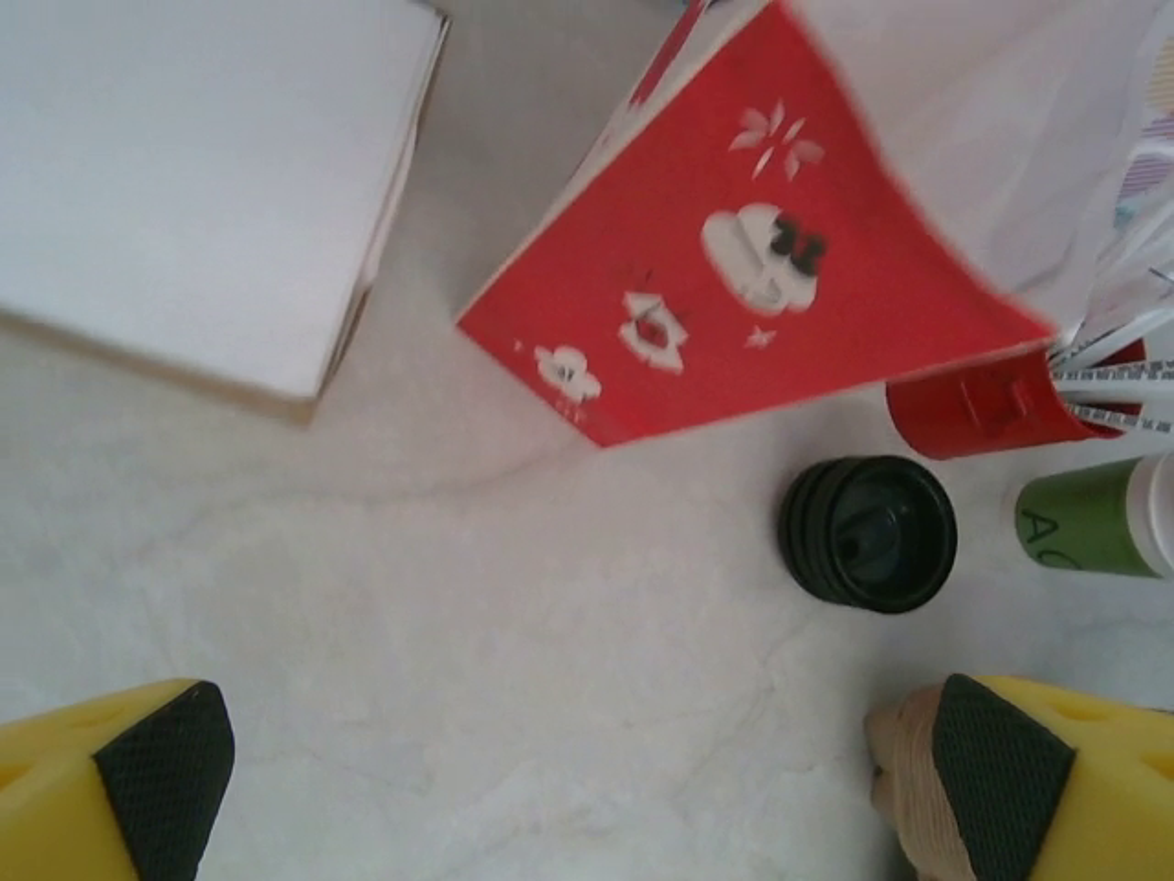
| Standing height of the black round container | 0.063 m |
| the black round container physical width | 0.102 m |
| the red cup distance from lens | 0.418 m |
